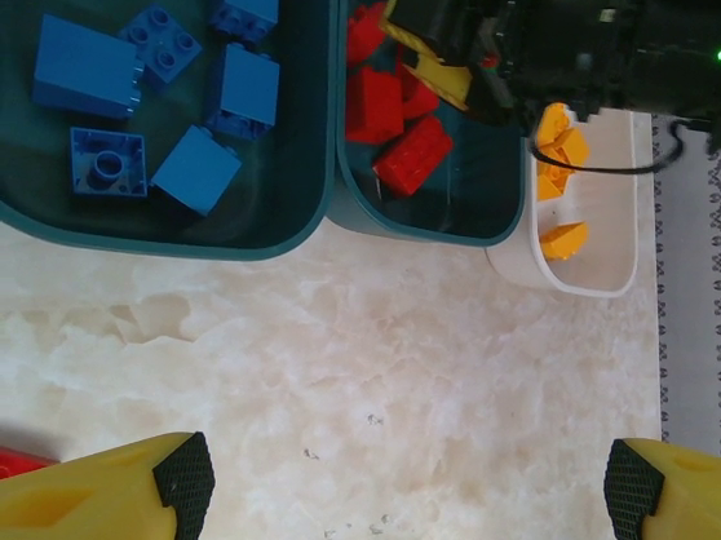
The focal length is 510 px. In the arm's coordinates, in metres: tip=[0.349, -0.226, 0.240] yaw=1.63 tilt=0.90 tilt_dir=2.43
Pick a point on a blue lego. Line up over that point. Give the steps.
Blue lego: at (87, 70)
Spot straight below the gripper: (122, 388)
Gap right in the picture ≈ -0.034 m
Gap up in the picture ≈ 0.147 m
Picture right, in the arm's axes = (cos(yaw), sin(yaw)) = (cos(1.63), sin(1.63)) = (-0.059, 0.998)
Picture up, in the arm's axes = (-sin(yaw), cos(yaw)) = (-0.998, -0.059)
Move = gap right × picture right + gap up × picture up = -0.034 × (-0.059, 0.998) + 0.147 × (-0.998, -0.059) = (-0.145, -0.043) m
Target = tip + move = (0.349, -0.226) + (-0.145, -0.043) = (0.204, -0.269) m
Distance to move = √((-0.145)² + (-0.043)²) = 0.151 m
Lined up already (within 0.02 m)? 0.151 ≥ 0.02, so no
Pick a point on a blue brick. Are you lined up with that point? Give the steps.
Blue brick: at (168, 48)
Spot straight below the gripper: (122, 388)
Gap right in the picture ≈ 0.002 m
Gap up in the picture ≈ 0.178 m
Picture right, in the arm's axes = (cos(yaw), sin(yaw)) = (cos(1.63), sin(1.63)) = (-0.059, 0.998)
Picture up, in the arm's axes = (-sin(yaw), cos(yaw)) = (-0.998, -0.059)
Move = gap right × picture right + gap up × picture up = 0.002 × (-0.059, 0.998) + 0.178 × (-0.998, -0.059) = (-0.178, -0.009) m
Target = tip + move = (0.349, -0.226) + (-0.178, -0.009) = (0.171, -0.235) m
Distance to move = √((-0.178)² + (-0.009)²) = 0.178 m
Lined up (within 0.02 m)? 0.178 ≥ 0.02, so no
